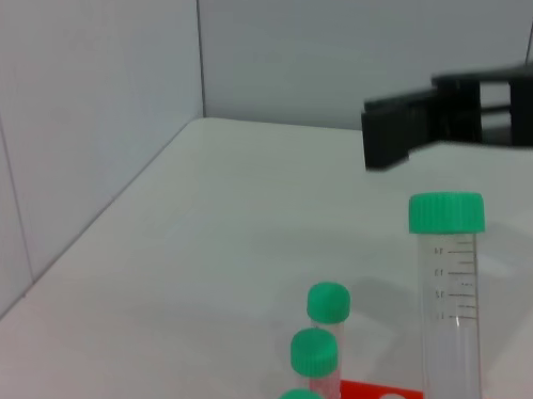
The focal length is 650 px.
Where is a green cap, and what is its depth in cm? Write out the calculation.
Pixel: (314, 345)
Opposite edges: (314, 329), (314, 377)
Size in the image = 377 - 329 = 48 px
Actual size: about 2.1 cm
Distance from the camera = focal length * actual size / size in the image = 650 * 2.1 / 48 = 28.4 cm
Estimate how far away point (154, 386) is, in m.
0.413
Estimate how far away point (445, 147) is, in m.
0.750
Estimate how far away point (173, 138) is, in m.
0.745
